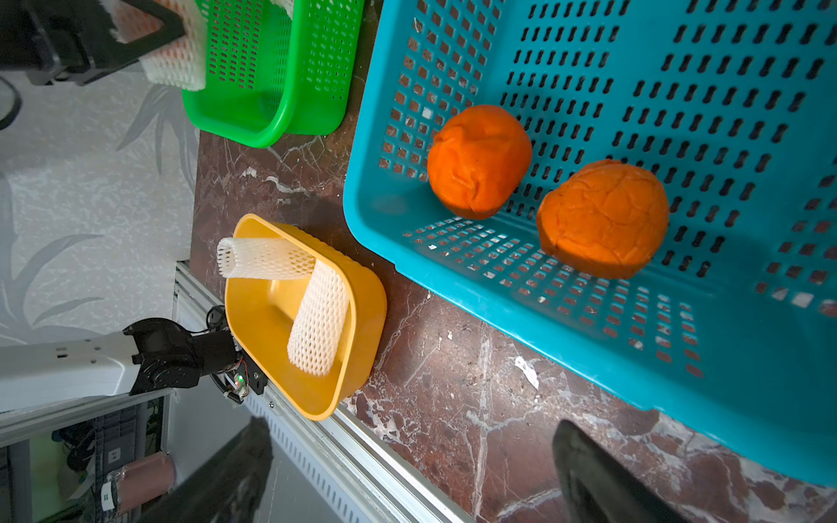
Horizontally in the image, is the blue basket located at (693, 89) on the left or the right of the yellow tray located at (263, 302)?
right
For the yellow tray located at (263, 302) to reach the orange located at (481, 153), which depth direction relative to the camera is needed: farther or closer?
closer
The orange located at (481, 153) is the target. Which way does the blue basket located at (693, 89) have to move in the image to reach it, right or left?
left
